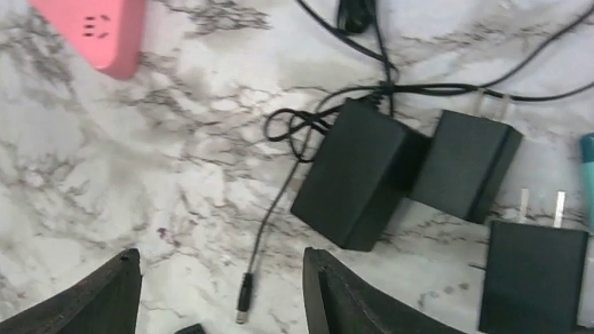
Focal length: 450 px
Operator: Is the measured width of the black adapter @ (473, 151) above 48 millimetres?
A: Yes B: No
Robot: B
Operator: Please state whether the black adapter @ (473, 151) is down or up from the plug @ (533, 271) in the image frame.
A: down B: up
Robot: B
Operator: State which way the black adapter @ (473, 151) must move sideways for it to be horizontally centred in the photo.
A: left B: right
Robot: A
